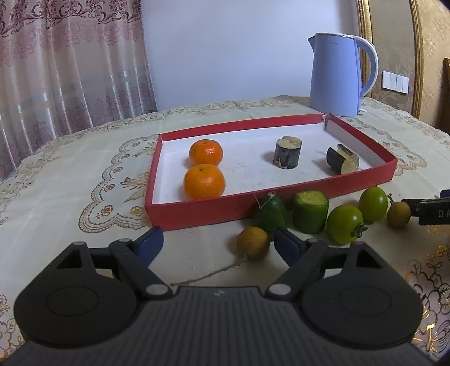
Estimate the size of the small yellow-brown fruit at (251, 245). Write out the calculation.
True size ≈ 2.5 cm
Edge pixels: (243, 256), (264, 230)
Size in pixels = √((264 − 243)² + (256 − 230)²) = 33 px
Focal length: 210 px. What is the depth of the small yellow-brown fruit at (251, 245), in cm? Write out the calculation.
Depth = focal length × true size ÷ size in pixels = 210 × 2.5 ÷ 33 = 15.9 cm
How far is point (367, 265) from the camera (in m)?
0.069
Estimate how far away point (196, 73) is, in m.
1.131
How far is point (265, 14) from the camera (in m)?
0.842
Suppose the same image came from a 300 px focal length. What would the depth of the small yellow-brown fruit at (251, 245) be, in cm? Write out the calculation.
Depth = focal length × true size ÷ size in pixels = 300 × 2.5 ÷ 33 = 22.7 cm
